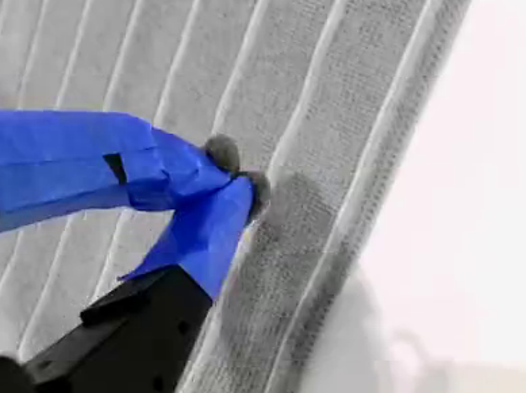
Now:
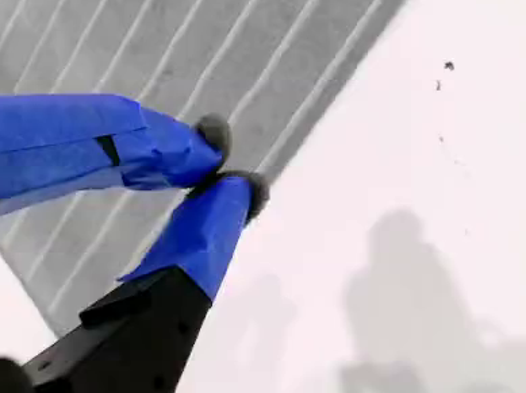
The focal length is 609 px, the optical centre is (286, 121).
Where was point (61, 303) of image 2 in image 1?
out of view
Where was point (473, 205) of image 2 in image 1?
out of view
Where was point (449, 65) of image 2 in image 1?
out of view
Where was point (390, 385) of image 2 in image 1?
out of view
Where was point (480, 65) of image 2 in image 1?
out of view
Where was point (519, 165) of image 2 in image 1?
out of view
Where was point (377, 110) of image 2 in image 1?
out of view
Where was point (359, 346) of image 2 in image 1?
out of view
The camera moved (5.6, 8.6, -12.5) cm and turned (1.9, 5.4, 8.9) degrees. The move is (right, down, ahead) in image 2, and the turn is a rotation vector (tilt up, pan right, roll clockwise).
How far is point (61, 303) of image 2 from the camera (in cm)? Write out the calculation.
In image 1: out of view, so can't triangulate
Estimated depth ≈ 31.7 cm
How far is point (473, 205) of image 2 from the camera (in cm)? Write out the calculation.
In image 1: out of view, so can't triangulate
Estimated depth ≈ 22.6 cm
